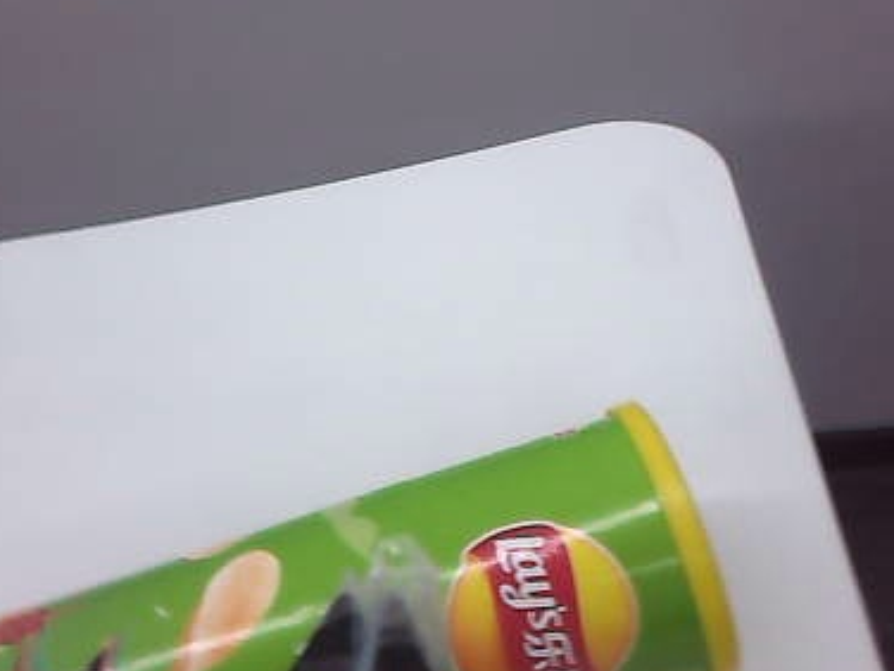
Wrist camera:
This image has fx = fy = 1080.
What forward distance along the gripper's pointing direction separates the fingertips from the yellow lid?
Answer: roughly 4.7 inches
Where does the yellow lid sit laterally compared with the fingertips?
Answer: right: 2.3 inches
